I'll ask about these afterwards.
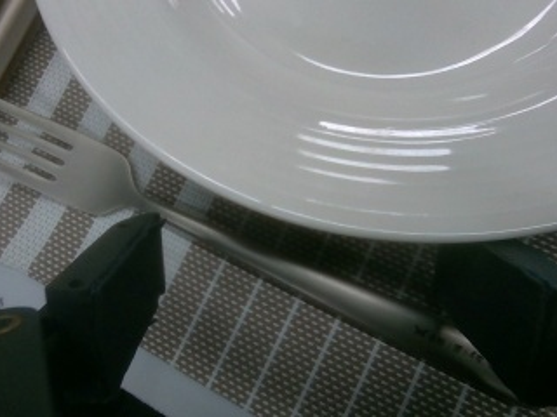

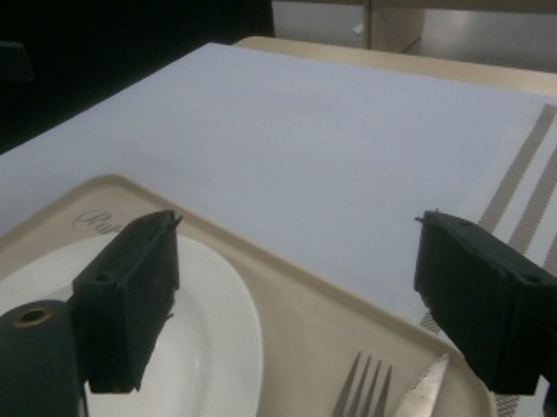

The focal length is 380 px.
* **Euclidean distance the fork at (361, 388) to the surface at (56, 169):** 39 cm
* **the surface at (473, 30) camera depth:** 214 cm
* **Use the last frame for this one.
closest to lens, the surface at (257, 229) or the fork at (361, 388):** the fork at (361, 388)
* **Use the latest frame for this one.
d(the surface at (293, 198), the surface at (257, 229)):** 5 cm
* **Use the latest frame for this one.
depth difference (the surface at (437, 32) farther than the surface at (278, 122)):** 175 cm
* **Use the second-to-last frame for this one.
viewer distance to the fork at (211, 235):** 12 cm
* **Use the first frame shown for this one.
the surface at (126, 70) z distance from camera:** 9 cm
